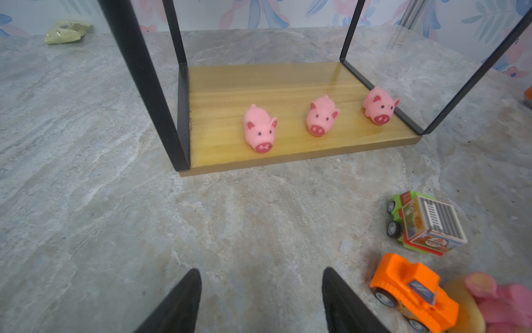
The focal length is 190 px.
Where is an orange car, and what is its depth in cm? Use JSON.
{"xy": [405, 287], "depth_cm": 11.9}
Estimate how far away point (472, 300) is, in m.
0.118
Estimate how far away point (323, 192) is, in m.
0.185
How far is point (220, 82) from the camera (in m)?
0.272
